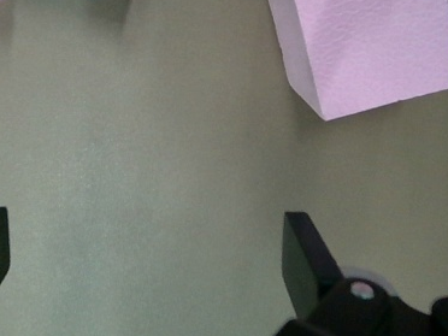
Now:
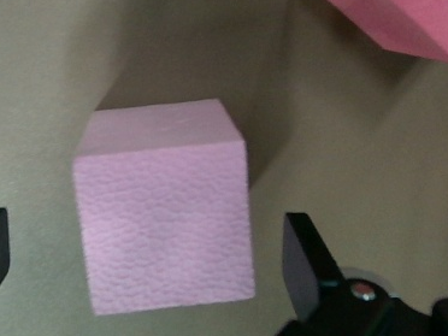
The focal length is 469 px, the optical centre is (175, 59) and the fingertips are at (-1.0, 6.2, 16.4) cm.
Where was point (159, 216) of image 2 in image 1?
[371, 21]
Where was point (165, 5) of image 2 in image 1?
out of view
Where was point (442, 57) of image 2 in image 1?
out of view
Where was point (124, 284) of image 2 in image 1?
[347, 88]
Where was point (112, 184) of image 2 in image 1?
out of view
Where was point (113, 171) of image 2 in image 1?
out of view
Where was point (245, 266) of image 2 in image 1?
out of view
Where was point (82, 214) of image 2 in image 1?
[305, 30]
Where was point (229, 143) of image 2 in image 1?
out of view
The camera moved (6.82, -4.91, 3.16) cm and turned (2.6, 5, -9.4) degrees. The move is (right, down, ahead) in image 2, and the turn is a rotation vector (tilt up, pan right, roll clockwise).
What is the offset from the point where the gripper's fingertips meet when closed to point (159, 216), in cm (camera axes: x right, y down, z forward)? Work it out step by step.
Match in image 1: (371, 21)
Lens distortion: small
Corrected for the turn = (371, 21) rotated by (-2.6, -5, 9.4) degrees = (326, 71)
Disparity in x = 326 - 159 = 167 px
Pixels from centre = 326 - 175 = 151 px
Depth = (focal length * move right - pixels from centre * move ahead) / disparity = (469 * 6.82 - 151 * 3.16) / 167 = (3198.58 - 477.16) / 167 = 2721.42 / 167 = 16.3 cm
Right of the camera = (x - centre x) * depth / focal length = (159 - 175) * 16.3 / 469 = -0.6 cm
Down from the camera = (y - centre y) * depth / focal length = (216 - 59) * 16.3 / 469 = 5.5 cm
From the fingertips = (right, down, depth) - fingertips = (-0.6, 5.5, 16.3) - (-1.0, 6.2, 16.4) = (0.4, -0.7, -0.1) cm
Between the fingers? yes
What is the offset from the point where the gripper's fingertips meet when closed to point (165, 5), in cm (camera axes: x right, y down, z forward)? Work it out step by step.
Match in image 1: out of view, so can't triangulate
Estimated depth ≈ 21.4 cm
Right of the camera = (x - centre x) * depth / focal length = (165 - 175) * 21.4 / 469 = -0.5 cm
Down from the camera = (y - centre y) * depth / focal length = (5 - 59) * 21.4 / 469 = -2.5 cm
From the fingertips = (right, down, depth) - fingertips = (-0.5, -2.5, 21.4) - (-1.0, 6.2, 16.4) = (0.5, -8.7, 5.0) cm
Between the fingers? no
